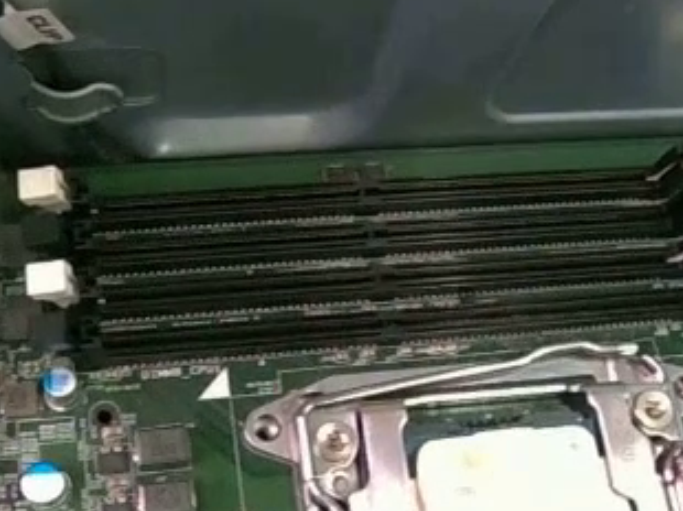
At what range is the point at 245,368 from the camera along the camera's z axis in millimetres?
180

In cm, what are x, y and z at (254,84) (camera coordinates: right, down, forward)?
(-1.8, -3.5, 18.4)

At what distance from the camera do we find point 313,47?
17.6 centimetres

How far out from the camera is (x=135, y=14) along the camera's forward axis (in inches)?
6.21

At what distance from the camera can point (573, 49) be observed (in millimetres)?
190

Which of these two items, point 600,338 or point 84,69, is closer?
point 84,69

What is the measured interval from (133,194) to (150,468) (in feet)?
0.198

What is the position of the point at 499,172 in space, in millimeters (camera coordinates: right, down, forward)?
(35, -18, 209)

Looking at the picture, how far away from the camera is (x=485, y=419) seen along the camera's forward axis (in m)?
0.185

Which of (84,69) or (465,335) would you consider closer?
(84,69)

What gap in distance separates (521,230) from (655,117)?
4.5cm

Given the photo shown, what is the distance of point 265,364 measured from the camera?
181mm

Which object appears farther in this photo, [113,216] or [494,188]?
[494,188]

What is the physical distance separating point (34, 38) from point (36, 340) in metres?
0.053

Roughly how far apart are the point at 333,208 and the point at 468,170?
0.034 meters

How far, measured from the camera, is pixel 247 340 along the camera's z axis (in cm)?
18.0

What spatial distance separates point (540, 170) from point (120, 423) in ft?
0.366

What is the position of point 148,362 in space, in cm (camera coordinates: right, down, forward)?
(-3.9, 2.2, 17.5)

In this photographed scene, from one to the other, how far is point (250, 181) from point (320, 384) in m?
0.049

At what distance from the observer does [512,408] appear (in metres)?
0.187

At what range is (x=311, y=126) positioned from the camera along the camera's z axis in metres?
0.201
